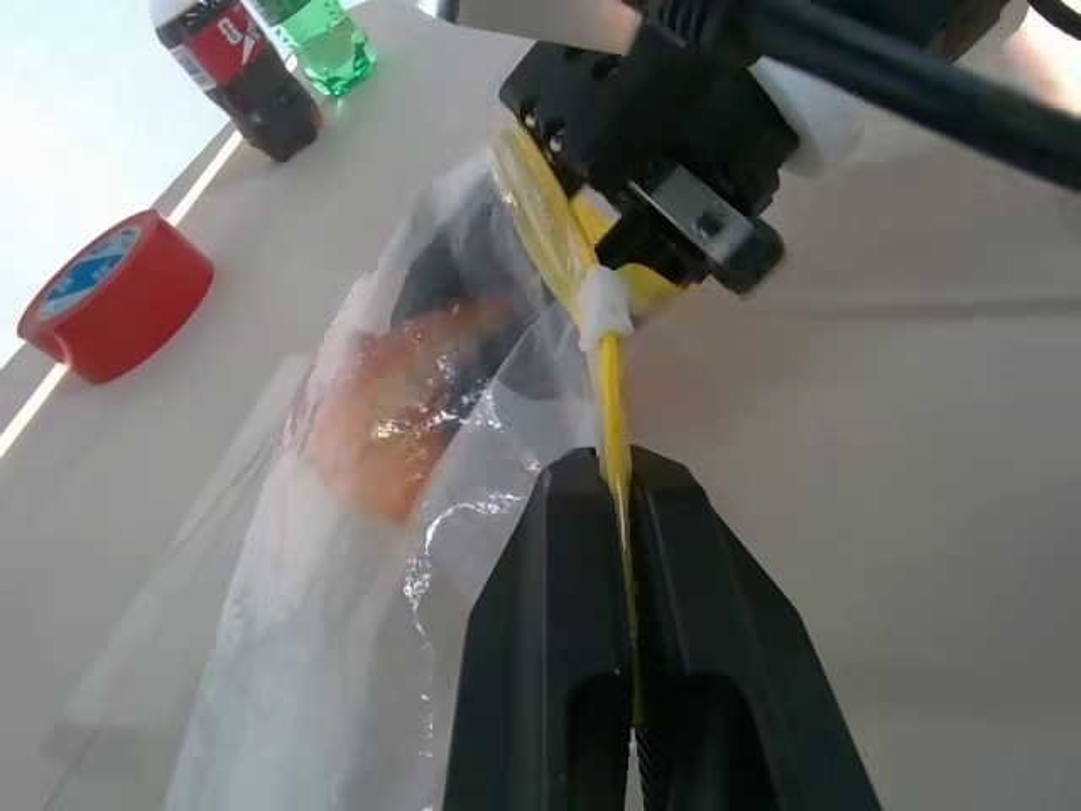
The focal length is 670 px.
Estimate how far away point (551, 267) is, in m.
0.152
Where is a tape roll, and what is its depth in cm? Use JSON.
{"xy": [137, 283], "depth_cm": 37.7}
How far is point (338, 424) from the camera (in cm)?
22.7
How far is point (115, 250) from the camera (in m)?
0.406
